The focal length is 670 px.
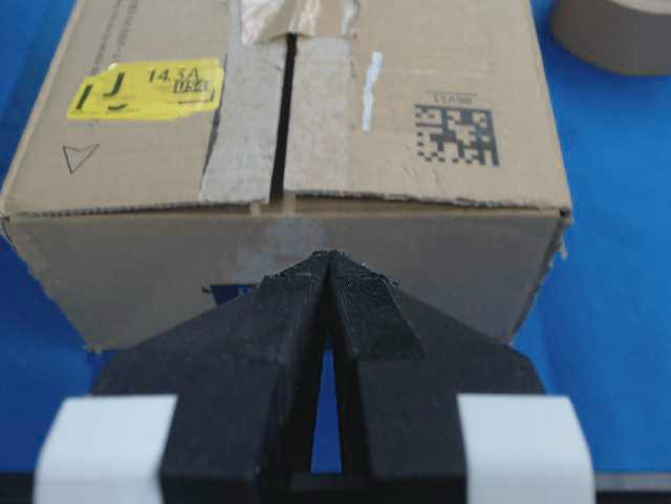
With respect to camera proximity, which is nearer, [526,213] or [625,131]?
[526,213]

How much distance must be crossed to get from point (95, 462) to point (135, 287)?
0.218 m

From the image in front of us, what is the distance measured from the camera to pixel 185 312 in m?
0.287

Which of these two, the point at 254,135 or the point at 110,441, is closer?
the point at 110,441

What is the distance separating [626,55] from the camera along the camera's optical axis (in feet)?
1.346

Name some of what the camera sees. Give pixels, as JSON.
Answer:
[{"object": "seams", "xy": [281, 116]}]

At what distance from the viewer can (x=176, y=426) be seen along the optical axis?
63 mm

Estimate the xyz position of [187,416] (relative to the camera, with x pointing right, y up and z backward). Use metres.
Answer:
(-0.013, -0.016, -0.065)

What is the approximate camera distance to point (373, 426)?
6.4 cm

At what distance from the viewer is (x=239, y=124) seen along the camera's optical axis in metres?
0.247

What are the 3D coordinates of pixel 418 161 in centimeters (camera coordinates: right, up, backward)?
(3.3, 3.0, -23.5)

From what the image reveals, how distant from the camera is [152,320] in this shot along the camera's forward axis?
293 millimetres

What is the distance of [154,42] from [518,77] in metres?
0.149

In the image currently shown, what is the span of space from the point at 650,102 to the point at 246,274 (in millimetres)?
293

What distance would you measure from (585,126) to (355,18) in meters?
0.188

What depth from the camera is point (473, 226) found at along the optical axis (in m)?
0.236

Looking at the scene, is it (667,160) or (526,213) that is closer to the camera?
(526,213)

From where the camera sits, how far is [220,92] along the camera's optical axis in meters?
0.257
